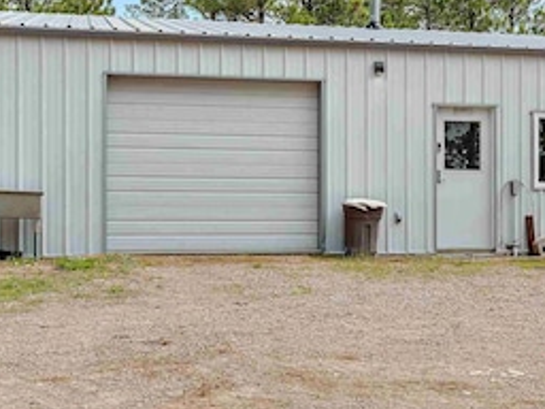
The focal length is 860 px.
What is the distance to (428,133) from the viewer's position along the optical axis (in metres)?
11.3

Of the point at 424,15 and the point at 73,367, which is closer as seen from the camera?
the point at 73,367

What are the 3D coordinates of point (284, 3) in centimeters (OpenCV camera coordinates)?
(33, -537, 2321)

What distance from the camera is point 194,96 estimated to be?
10968 millimetres

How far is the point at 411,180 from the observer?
11.3 metres

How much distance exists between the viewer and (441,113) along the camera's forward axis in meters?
11.4

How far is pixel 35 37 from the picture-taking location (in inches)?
409

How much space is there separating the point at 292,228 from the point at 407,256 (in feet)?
5.01

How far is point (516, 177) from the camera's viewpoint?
11492 millimetres

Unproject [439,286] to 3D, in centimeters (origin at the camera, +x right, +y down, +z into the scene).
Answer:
(154, 76, 782)

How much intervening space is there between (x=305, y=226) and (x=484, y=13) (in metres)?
17.0

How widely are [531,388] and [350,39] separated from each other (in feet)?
25.8

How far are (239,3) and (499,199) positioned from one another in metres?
12.9

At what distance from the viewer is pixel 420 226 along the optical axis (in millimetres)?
11268

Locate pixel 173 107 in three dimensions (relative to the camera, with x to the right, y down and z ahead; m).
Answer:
(-1.25, -1.22, 10.90)

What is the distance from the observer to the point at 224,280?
8.15 m

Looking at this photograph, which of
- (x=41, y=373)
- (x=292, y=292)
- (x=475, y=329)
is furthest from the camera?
(x=292, y=292)

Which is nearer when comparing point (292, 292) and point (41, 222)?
point (292, 292)

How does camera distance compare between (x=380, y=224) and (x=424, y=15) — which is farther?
(x=424, y=15)

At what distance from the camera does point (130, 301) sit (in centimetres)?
667

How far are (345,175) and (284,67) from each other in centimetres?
159

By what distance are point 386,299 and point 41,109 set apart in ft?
17.7

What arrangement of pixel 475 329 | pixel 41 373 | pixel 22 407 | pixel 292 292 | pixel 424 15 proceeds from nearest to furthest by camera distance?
pixel 22 407, pixel 41 373, pixel 475 329, pixel 292 292, pixel 424 15
